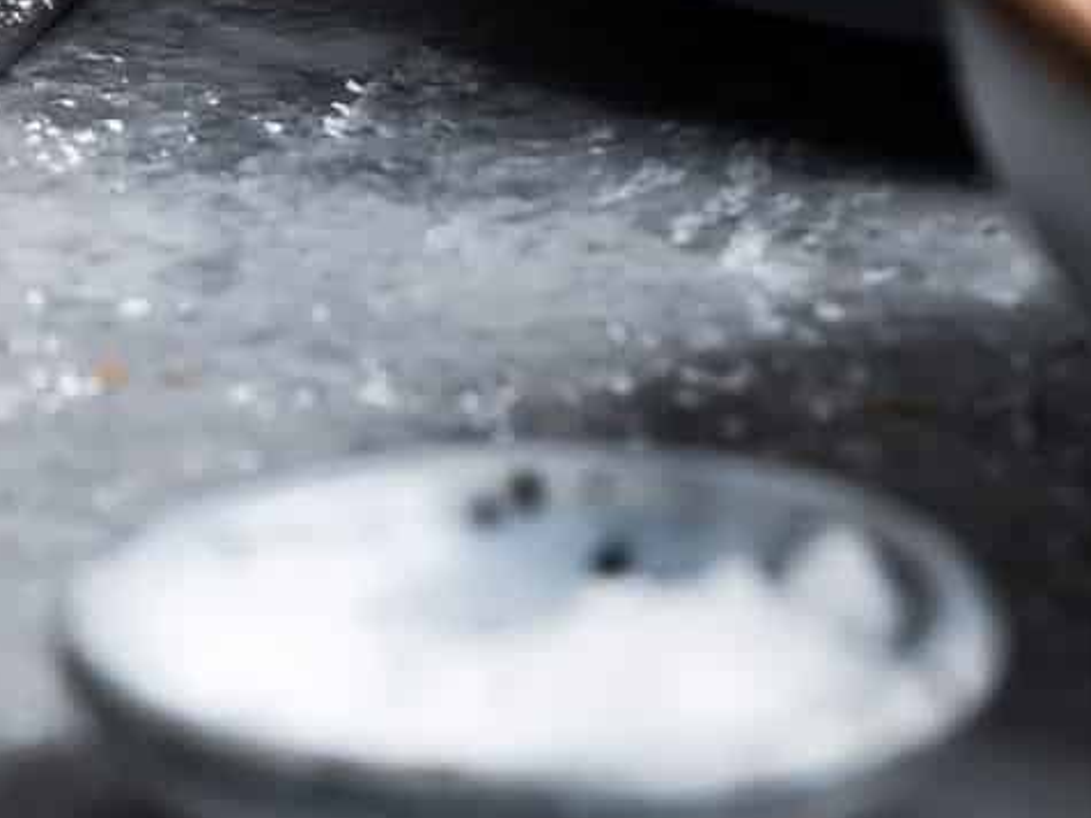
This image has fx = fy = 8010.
<question>Can you tell how far the small white pinch bowl located at (511, 575) is from the camera, in centimeters? Answer in a sentence.</question>
<answer>The camera is separated from the small white pinch bowl located at (511, 575) by 62.8cm.</answer>
